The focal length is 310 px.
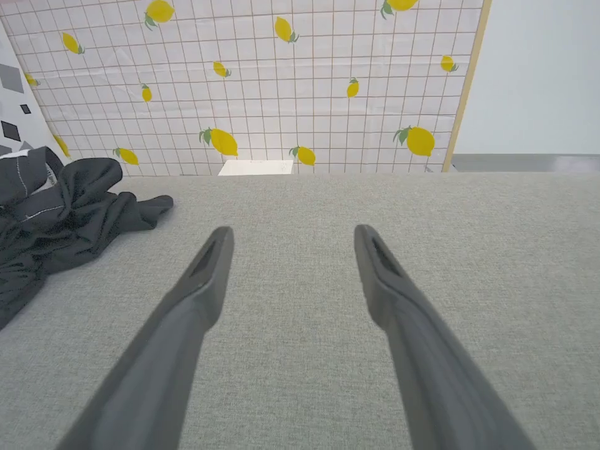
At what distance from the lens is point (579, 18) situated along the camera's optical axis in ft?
2.611

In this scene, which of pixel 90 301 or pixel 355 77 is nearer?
pixel 90 301

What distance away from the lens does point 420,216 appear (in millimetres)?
347

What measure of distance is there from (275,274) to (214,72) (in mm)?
700

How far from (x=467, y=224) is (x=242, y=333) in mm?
255

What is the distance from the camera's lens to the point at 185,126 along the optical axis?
2.888 ft

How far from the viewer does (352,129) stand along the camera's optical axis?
2.816 ft

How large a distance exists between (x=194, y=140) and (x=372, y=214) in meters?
0.726

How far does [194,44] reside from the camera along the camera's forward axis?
2.437ft

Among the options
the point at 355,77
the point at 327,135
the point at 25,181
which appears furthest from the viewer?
the point at 327,135

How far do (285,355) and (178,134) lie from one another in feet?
2.767

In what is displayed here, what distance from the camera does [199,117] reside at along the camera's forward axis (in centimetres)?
86.3

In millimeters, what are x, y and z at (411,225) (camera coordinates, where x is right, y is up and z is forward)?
(117, 0, 334)

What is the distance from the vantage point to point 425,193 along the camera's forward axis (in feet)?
1.269

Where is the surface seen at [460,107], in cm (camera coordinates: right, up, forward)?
(41.3, 30.4, 80.4)

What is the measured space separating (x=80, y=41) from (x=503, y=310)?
3.409 feet

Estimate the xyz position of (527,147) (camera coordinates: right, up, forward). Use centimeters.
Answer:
(74.2, 25.5, 102.7)

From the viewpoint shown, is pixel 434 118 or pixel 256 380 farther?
pixel 434 118

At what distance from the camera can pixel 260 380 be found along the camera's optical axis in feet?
0.693

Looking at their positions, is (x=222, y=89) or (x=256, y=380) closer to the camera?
(x=256, y=380)

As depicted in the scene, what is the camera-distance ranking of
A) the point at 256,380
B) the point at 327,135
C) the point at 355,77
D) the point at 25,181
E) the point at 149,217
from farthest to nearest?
the point at 327,135 > the point at 355,77 > the point at 149,217 > the point at 25,181 > the point at 256,380

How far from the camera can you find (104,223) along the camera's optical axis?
300 millimetres

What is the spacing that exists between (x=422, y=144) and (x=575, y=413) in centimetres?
78.3
